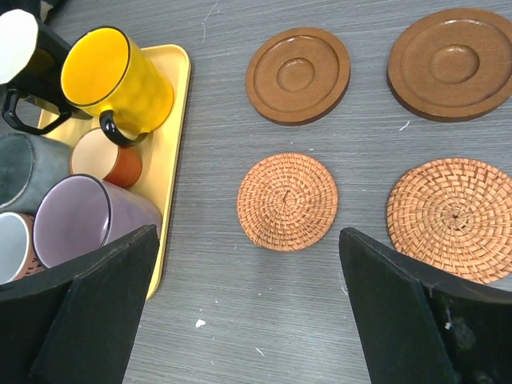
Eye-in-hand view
Let me check the distance from the purple-grey cup @ <86, 212> to the speckled grey mug @ <34, 162>.
6.7cm
Edge to edge, how wide is the round orange-brown woven coaster @ <286, 203>?
9.8cm
which of the speckled grey mug @ <34, 162> and the yellow tray @ <158, 150> does the camera see from farther away
The yellow tray
depth of the purple-grey cup @ <86, 212>
32.3cm
How far away from the viewer does the round orange-brown woven coaster @ <286, 203> sit?
30.2cm
